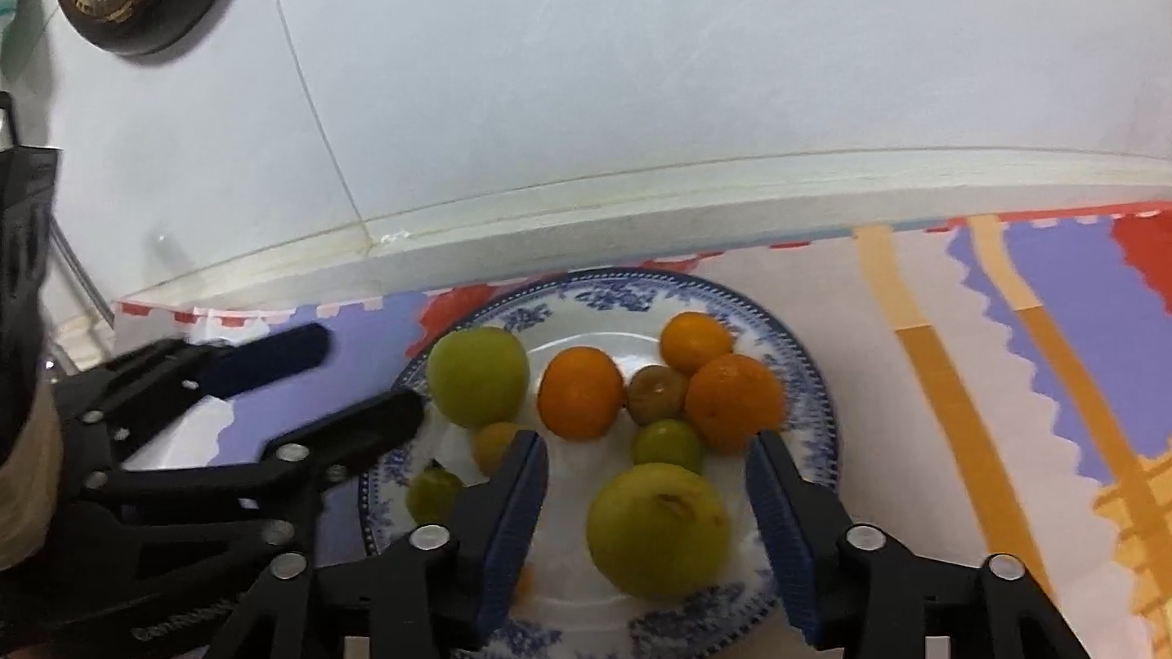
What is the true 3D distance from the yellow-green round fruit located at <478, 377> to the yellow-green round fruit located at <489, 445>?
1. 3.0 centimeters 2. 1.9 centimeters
1

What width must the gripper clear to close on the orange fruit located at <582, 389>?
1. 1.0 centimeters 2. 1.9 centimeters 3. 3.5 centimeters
3

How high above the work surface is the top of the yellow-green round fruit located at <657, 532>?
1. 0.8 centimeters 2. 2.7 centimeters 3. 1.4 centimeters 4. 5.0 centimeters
4

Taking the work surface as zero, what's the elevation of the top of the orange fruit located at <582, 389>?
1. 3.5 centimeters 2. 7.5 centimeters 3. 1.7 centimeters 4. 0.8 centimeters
1

